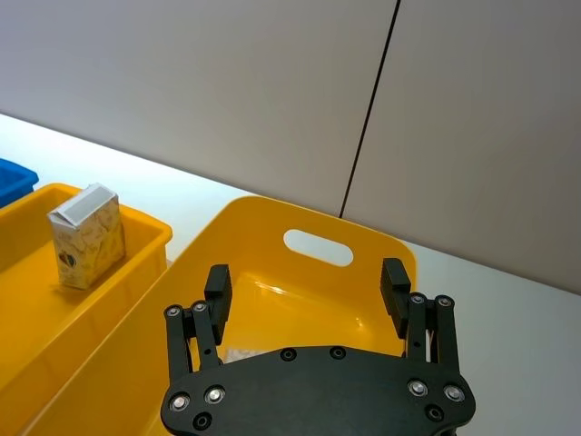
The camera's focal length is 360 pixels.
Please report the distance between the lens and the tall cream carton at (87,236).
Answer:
35.5 centimetres
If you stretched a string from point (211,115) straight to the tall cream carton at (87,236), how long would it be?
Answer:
27.3 centimetres
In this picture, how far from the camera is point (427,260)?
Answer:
54.0 centimetres
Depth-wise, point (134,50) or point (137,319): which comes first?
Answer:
point (137,319)
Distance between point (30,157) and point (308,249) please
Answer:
48.5 centimetres
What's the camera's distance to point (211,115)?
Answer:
54.8 centimetres
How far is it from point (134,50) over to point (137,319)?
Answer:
42.9 centimetres
